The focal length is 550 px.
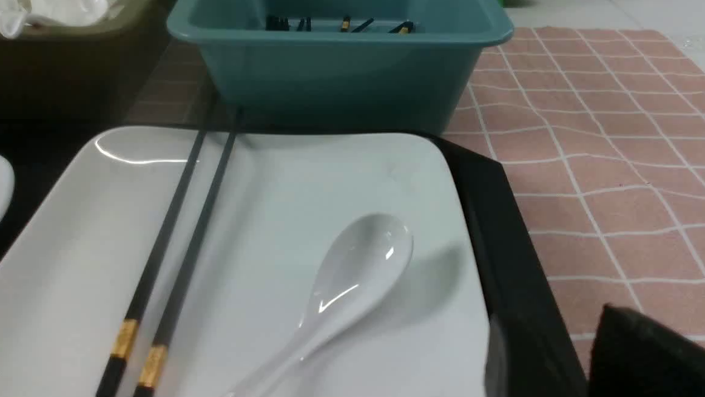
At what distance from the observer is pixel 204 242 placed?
0.325 meters

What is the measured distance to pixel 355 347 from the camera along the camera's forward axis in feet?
0.883

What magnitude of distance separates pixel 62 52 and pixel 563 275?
346 millimetres

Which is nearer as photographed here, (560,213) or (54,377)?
(54,377)

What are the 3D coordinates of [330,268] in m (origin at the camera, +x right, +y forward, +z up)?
(-0.012, 0.310, -0.040)

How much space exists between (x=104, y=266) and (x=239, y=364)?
10.5 cm

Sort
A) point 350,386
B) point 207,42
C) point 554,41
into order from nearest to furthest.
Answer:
1. point 350,386
2. point 207,42
3. point 554,41

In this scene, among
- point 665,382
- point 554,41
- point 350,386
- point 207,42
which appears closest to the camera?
point 665,382

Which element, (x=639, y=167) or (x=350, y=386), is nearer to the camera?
(x=350, y=386)

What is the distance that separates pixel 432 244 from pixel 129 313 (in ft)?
0.555

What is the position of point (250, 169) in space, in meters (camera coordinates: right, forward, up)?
(-0.070, 0.380, 0.020)

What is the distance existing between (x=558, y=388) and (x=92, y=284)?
10.81 inches

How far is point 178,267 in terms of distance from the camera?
1.015 feet

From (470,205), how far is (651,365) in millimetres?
259

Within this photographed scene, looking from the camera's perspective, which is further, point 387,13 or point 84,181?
point 387,13

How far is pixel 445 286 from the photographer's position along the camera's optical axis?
300 millimetres

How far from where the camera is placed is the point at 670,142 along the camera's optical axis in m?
0.432

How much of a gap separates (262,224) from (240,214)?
0.68 inches

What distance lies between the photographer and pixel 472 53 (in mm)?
377

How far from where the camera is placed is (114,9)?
1.536 ft

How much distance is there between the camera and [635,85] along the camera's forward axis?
1.649 ft

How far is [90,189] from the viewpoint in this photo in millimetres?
357

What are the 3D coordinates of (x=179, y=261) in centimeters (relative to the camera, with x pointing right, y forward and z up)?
(-9.8, 31.3, -3.6)
